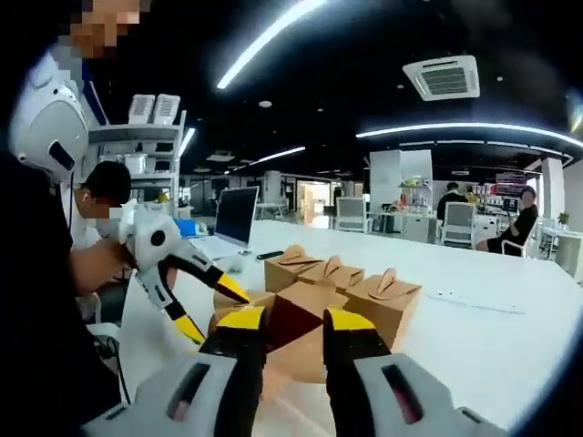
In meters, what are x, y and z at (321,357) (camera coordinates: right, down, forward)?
(0.022, 0.116, 0.131)

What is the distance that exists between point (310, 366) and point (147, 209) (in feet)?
0.816

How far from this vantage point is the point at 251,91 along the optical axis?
243.0cm

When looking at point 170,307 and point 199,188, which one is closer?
point 170,307

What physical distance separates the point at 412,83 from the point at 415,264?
8.350 ft

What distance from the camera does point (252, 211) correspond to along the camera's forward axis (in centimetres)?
72.1

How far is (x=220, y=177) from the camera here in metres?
5.245

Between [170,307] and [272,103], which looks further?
[272,103]

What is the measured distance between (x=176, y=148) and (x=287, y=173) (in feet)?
12.545

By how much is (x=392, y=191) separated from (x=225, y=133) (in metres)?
4.319

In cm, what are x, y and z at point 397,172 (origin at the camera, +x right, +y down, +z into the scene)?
(262.3, -121.3, 431.7)

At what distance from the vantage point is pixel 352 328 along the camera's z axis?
0.263 feet

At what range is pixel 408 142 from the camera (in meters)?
3.944

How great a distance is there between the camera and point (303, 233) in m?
1.164

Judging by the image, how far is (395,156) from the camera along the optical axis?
4341mm

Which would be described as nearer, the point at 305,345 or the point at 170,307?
the point at 305,345

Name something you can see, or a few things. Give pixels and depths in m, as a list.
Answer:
- open box [293,360]: 0.130 m
- laptop [232,218]: 0.821 m

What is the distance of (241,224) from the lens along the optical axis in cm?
76.2
